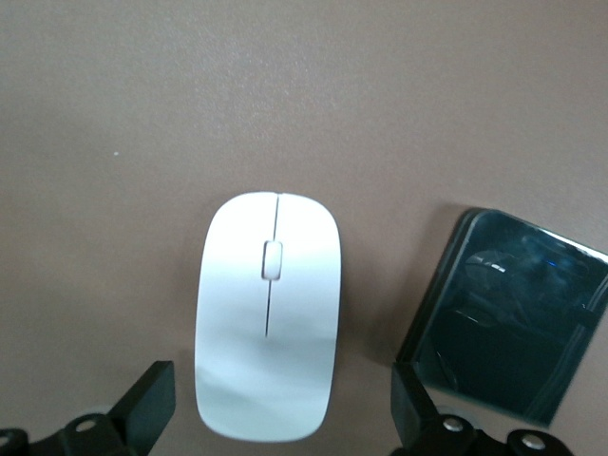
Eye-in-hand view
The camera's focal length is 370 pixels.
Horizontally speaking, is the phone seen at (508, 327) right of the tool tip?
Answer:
Yep.
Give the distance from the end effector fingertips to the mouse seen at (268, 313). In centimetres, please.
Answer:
Approx. 2.7 centimetres.
